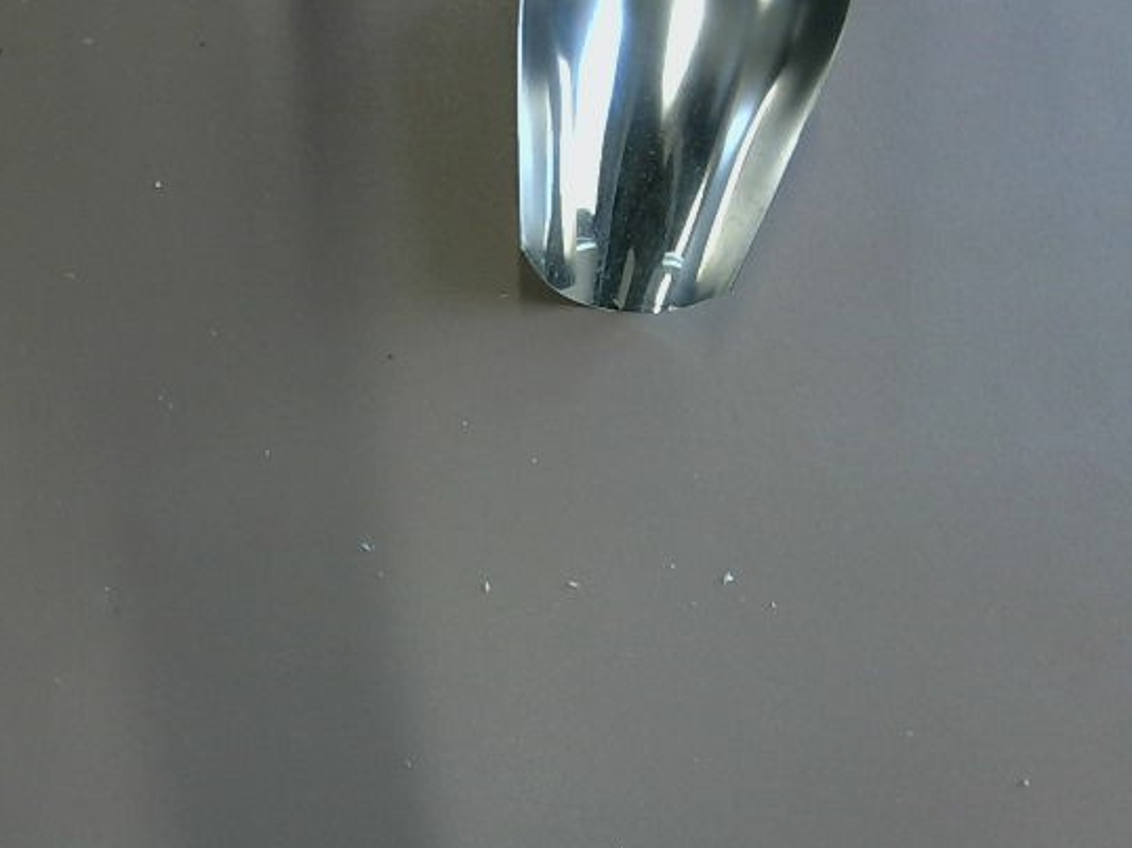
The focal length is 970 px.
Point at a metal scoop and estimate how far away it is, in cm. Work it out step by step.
Pixel: (680, 72)
Edge pixels: (518, 87), (821, 87)
Size in the image = 821 - 518 = 303 px
Actual size ≈ 9.1 cm
Depth = focal length * actual size / size in the image = 970 * 9.1 / 303 = 29.1 cm
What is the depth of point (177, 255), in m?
0.327
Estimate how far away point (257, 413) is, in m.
0.327
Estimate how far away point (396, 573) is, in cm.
32.7
